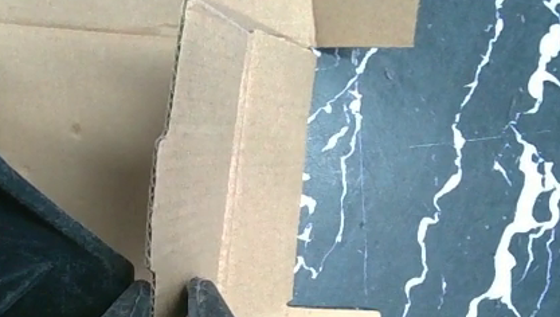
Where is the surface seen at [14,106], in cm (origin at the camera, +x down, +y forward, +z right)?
(-1.8, 18.9, -9.0)

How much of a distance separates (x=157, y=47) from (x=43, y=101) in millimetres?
43

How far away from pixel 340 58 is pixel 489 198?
81 millimetres

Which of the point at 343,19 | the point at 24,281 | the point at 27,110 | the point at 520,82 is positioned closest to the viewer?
the point at 24,281

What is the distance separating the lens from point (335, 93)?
0.22 m

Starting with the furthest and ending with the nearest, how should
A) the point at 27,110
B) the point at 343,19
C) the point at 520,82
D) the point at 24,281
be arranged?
the point at 520,82
the point at 343,19
the point at 27,110
the point at 24,281

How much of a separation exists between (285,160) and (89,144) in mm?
68

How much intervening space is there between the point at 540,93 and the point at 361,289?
10.3 cm

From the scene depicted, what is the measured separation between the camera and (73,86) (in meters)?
0.20

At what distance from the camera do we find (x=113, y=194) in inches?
7.84

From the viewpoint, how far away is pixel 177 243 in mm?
140

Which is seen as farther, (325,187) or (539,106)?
(539,106)

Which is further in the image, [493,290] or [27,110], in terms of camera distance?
[493,290]

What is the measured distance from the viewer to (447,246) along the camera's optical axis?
0.773 ft

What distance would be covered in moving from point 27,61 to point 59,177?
0.04 metres

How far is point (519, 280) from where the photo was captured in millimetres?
245

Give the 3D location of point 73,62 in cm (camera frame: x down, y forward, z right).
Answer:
(-3.3, 19.5, -7.0)

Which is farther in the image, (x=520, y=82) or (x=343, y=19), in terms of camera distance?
(x=520, y=82)

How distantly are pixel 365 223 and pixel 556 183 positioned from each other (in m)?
0.08

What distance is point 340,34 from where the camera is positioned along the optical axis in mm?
220

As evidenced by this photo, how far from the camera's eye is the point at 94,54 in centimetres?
19.7

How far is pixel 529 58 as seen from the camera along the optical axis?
0.24 m

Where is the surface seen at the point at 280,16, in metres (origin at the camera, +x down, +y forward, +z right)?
(-0.049, 0.214, -0.001)
